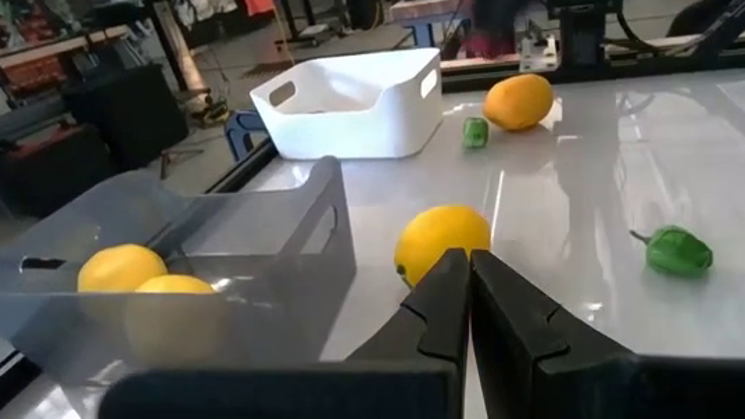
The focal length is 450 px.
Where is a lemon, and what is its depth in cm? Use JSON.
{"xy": [450, 226], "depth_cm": 27.6}
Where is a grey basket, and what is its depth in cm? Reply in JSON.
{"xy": [262, 243], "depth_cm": 35.3}
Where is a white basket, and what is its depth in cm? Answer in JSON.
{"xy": [386, 107], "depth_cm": 44.0}
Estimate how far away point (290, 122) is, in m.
0.48
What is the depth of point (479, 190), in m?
0.40
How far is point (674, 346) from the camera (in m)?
0.23
